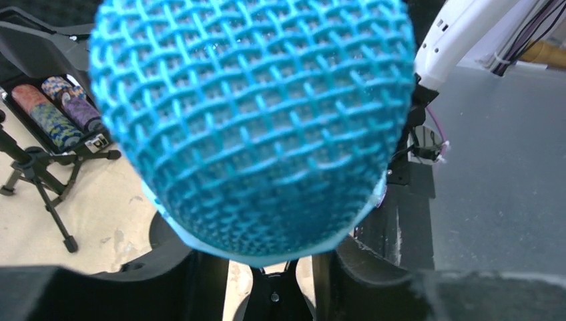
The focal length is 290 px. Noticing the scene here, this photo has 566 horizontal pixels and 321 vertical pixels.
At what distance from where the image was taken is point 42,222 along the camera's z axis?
1.349ft

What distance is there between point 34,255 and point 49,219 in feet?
0.171

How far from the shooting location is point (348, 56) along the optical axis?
0.053m

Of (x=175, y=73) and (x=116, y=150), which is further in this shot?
(x=116, y=150)

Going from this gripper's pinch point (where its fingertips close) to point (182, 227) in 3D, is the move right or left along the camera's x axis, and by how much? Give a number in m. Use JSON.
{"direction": "left", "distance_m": 0.017}

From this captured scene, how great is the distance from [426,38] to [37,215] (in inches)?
23.51

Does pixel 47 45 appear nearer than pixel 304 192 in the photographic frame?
No

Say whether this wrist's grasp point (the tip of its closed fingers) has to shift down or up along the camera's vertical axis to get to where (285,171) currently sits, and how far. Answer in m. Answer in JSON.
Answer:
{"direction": "up", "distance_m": 0.023}

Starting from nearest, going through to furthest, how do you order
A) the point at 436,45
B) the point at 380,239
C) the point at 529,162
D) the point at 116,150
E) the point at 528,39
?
the point at 436,45
the point at 380,239
the point at 116,150
the point at 529,162
the point at 528,39

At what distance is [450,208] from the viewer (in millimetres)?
446

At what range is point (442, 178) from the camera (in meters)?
0.479

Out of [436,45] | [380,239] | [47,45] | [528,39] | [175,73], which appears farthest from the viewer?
[528,39]

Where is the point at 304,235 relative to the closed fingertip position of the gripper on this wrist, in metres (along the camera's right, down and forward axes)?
(0.012, -0.007, -0.079)

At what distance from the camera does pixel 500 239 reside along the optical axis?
0.421 metres

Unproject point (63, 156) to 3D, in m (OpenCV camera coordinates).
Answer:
(-0.315, -0.010, 0.398)

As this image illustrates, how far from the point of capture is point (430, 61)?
14.61 inches

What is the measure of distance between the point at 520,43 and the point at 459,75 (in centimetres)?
12.6

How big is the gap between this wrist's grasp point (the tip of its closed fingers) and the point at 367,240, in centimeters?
30.8

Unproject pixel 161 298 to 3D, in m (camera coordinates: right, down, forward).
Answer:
(-0.028, 0.030, 0.063)

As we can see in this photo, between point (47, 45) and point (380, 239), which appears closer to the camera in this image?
point (47, 45)

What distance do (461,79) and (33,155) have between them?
77.9cm

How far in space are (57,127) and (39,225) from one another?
153 mm

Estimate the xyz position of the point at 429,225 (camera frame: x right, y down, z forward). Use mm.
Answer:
(214, 94, 429)

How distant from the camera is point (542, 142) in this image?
0.531 meters

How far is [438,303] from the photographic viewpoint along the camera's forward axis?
0.036 metres

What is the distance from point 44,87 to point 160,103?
25.00 inches

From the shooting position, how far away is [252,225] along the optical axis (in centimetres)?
6.3
